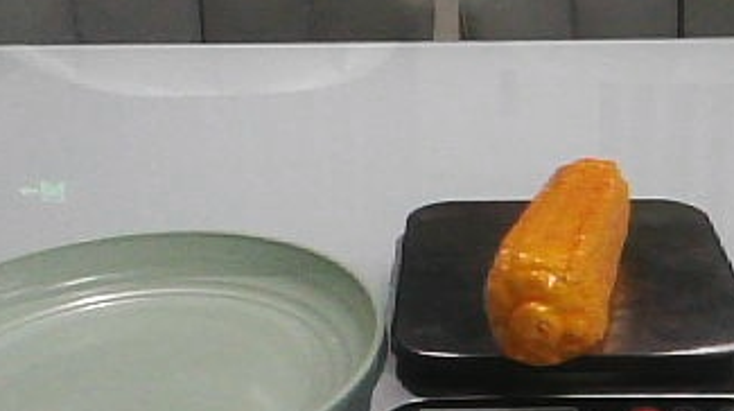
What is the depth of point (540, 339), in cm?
36.2
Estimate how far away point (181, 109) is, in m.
0.80
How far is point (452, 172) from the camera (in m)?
0.68
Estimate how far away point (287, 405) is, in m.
0.42
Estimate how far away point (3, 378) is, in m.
0.45
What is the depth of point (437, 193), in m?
0.65
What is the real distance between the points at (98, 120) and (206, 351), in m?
0.38
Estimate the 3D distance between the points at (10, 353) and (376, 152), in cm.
30.1
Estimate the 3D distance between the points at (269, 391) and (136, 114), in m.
0.42
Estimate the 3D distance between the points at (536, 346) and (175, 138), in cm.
45.4
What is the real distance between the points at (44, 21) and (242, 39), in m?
0.20
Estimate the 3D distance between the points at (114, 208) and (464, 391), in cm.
31.3
